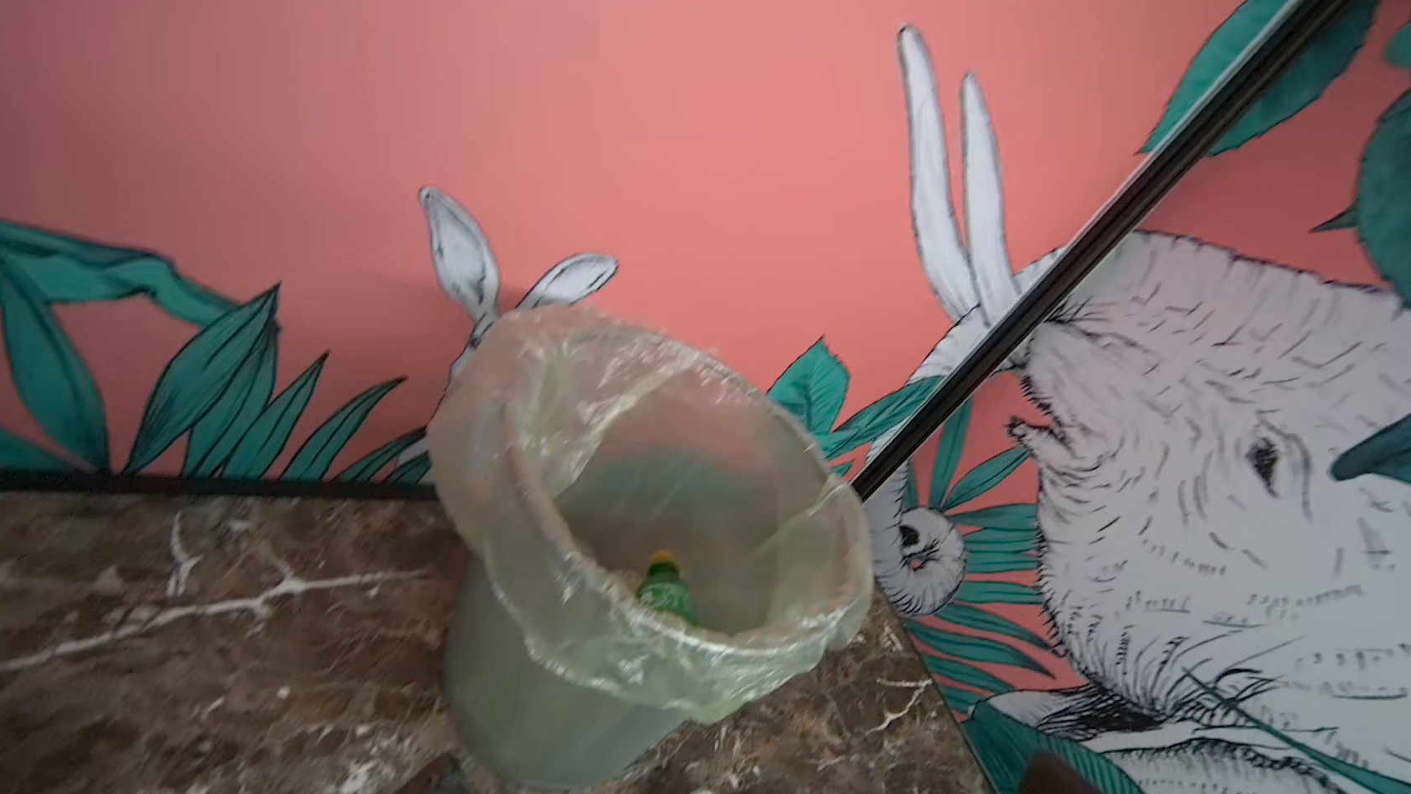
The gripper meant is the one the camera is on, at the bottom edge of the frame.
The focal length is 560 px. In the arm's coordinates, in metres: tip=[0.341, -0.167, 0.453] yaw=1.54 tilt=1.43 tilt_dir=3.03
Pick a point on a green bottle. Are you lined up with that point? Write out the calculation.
Green bottle: at (668, 592)
Spot straight below the gripper: below the image
Gap right in the image ≈ 0.091 m
Gap up in the image ≈ 0.291 m
Image right, in the arm's axes = (cos(yaw), sin(yaw)) = (cos(1.54), sin(1.54)) = (0.031, 1.000)
Image up, in the arm's axes = (-sin(yaw), cos(yaw)) = (-1.000, 0.031)
Move = gap right × image right + gap up × image up = 0.091 × (0.031, 1.000) + 0.291 × (-1.000, 0.031) = (-0.288, 0.100) m
New position = tip + move = (0.341, -0.167) + (-0.288, 0.100) = (0.053, -0.067) m
Distance to move = √((-0.288)² + 0.100²) = 0.305 m
Lined up (within 0.02 m)? 0.305 ≥ 0.02, so no
